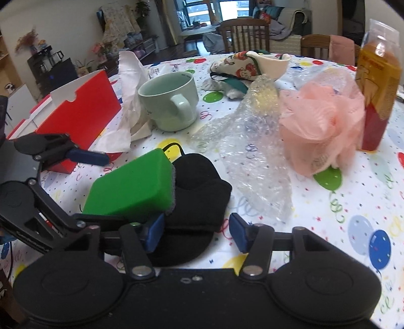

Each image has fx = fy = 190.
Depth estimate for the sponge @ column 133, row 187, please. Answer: 17.0 cm
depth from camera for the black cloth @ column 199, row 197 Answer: 17.4 cm
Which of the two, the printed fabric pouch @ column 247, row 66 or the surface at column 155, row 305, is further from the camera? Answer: the printed fabric pouch @ column 247, row 66
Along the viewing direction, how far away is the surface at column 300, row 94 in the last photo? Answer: 19.7 cm
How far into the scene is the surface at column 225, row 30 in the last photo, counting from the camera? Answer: 135.9 cm
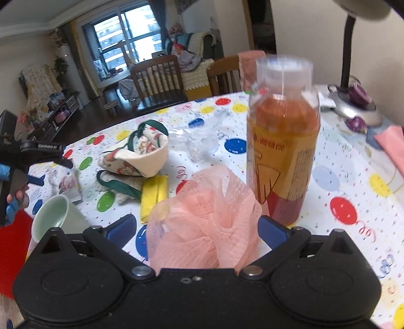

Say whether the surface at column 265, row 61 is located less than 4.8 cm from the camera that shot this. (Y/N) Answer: N
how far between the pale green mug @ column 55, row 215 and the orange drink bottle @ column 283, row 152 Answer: 32.4 cm
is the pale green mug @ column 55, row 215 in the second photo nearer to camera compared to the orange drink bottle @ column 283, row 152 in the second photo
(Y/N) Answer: N
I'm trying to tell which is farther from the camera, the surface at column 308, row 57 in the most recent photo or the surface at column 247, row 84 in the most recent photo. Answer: the surface at column 247, row 84 in the most recent photo
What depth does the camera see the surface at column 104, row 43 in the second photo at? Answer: 353.0 cm
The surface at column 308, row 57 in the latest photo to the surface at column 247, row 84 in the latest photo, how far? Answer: 36.1 cm
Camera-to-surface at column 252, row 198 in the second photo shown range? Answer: 14.4 cm
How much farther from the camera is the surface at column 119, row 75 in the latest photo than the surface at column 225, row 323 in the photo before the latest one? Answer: 297.1 cm
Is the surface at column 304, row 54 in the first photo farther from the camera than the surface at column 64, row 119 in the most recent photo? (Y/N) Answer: N
